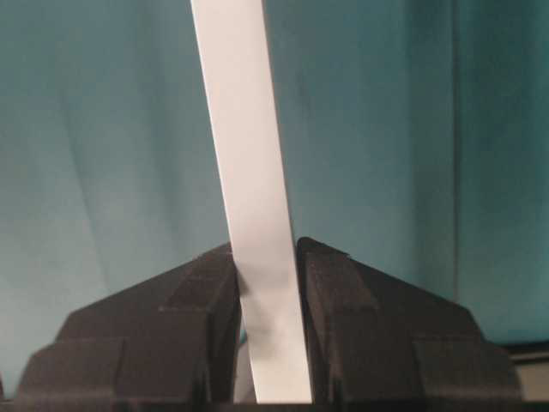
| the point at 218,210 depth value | 50 centimetres |
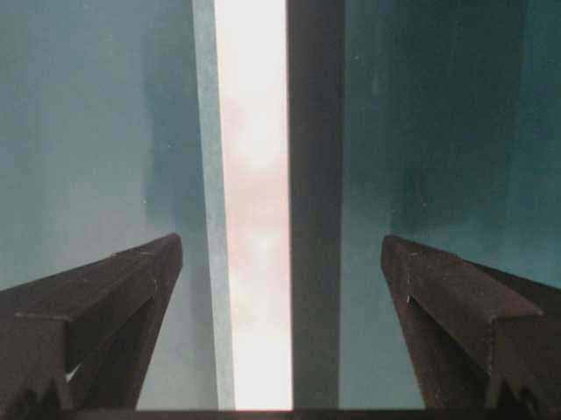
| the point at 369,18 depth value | 16 centimetres |
